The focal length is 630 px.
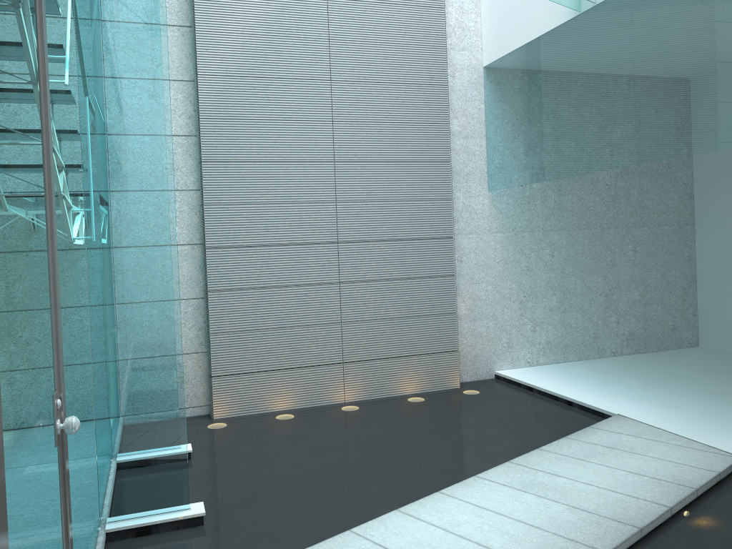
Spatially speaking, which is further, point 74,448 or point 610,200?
point 610,200

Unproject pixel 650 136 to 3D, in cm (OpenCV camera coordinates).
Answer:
(167, -68, 371)

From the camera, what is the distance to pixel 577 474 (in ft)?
10.2

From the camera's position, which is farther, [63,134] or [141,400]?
[141,400]

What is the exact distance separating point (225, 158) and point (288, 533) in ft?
9.02

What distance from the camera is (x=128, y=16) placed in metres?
2.78

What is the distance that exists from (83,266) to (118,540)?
119cm

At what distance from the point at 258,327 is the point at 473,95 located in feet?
8.80

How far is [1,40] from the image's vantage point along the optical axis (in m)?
1.28

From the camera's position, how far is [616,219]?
234 inches

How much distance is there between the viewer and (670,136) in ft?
11.7

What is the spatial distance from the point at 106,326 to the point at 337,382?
2.41 metres

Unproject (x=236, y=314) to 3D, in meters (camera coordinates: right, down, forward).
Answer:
(-0.94, 0.46, 4.63)

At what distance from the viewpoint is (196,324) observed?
471 cm

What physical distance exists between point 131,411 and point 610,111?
3.28 m

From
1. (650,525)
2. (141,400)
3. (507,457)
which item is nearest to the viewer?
(650,525)

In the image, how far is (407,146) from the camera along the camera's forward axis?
16.6 feet

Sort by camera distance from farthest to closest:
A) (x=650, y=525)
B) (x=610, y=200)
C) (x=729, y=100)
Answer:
(x=610, y=200)
(x=729, y=100)
(x=650, y=525)

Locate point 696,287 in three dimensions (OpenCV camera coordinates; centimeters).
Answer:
(327, 34, 626)

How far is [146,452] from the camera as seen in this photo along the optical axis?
281 centimetres

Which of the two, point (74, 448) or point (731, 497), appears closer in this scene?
point (74, 448)

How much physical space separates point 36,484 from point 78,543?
77 cm

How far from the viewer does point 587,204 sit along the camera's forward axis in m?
5.84
